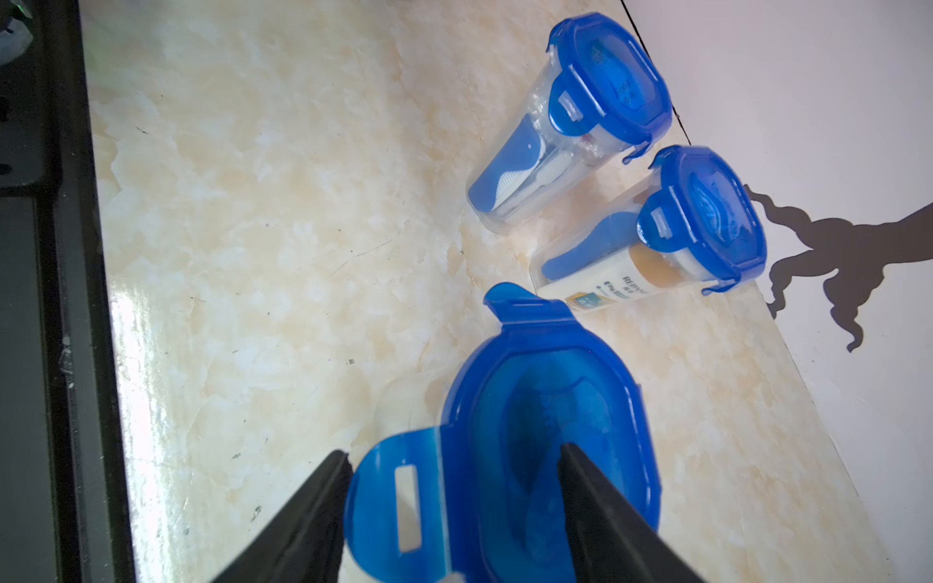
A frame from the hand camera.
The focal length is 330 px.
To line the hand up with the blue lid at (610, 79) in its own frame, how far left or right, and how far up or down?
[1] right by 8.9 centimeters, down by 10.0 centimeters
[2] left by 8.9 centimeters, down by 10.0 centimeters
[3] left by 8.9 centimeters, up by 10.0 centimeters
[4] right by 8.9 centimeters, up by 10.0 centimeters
[4] right by 8.9 centimeters, up by 10.0 centimeters
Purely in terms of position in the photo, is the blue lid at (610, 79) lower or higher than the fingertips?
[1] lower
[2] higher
[2] higher
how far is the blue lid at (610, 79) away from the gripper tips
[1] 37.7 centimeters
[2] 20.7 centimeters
[2] 20.7 centimeters
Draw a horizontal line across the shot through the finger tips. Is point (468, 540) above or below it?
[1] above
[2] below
[2] below
